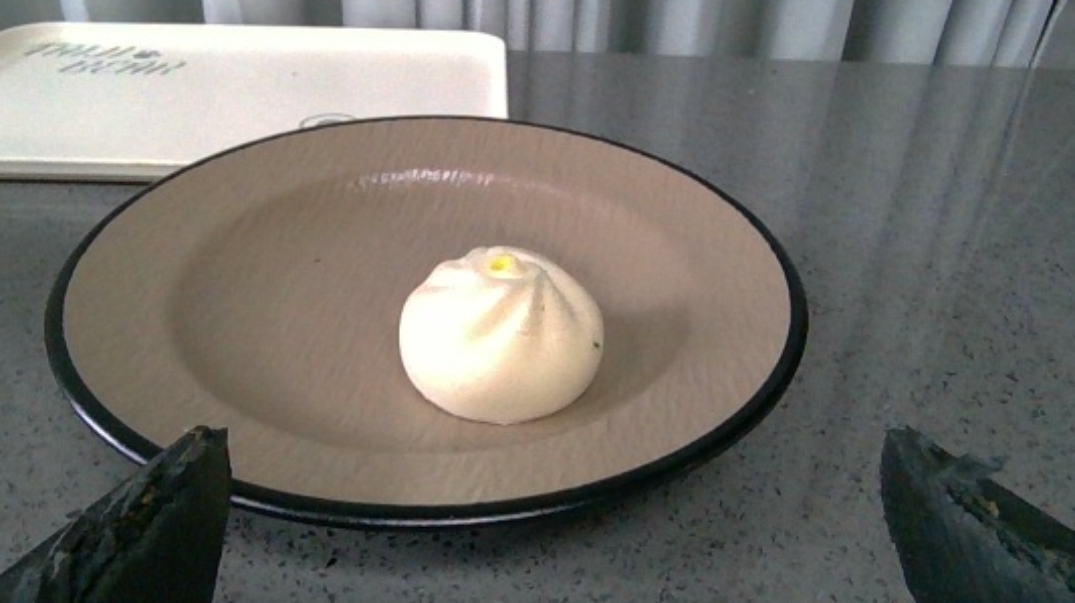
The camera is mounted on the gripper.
estimated 3D distance, the tan plate at pixel column 232, row 283 to the cream-white bun at pixel column 503, row 337 - 10.9 cm
grip width for the cream-white bun at pixel column 503, row 337 - 5.6 cm
the tan plate at pixel column 232, row 283 range from camera - 26.9 cm
the cream-white bun at pixel column 503, row 337 distance from lens - 20.7 cm
